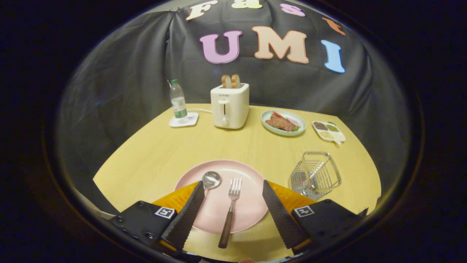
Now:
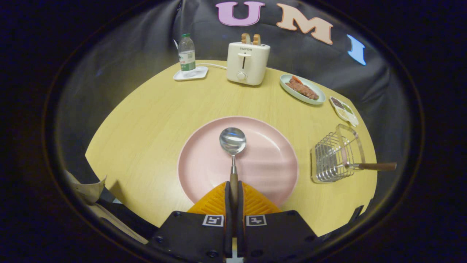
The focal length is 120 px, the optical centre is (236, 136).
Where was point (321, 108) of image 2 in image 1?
[302, 137]
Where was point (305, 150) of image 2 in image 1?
[283, 180]
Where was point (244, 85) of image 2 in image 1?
[228, 129]
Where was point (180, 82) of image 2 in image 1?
[175, 128]
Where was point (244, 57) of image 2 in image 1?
[224, 104]
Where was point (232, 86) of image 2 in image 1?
[218, 132]
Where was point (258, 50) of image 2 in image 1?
[235, 95]
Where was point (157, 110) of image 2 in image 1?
[157, 153]
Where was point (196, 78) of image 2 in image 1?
[188, 125]
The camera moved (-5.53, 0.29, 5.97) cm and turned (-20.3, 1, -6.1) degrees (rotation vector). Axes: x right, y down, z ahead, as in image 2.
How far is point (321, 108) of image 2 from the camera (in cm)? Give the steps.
In image 1: (302, 137)
Lens distortion: too large to triangulate
Estimated depth ≈ 36.5 cm
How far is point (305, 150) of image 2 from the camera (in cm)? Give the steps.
In image 1: (283, 180)
Lens distortion: too large to triangulate
Estimated depth ≈ 25.9 cm
